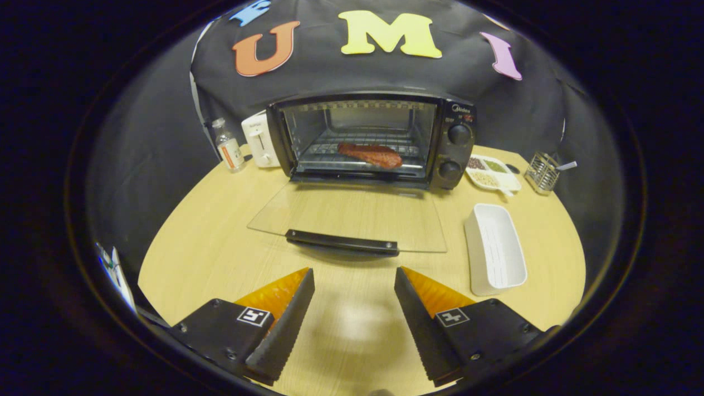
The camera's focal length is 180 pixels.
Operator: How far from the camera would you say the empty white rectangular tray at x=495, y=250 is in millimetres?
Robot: Approximately 191 mm
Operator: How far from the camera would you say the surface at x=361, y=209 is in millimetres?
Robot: Approximately 301 mm
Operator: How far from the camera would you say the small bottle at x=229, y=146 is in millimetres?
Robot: Approximately 394 mm
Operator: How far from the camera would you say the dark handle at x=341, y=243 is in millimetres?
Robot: Approximately 194 mm
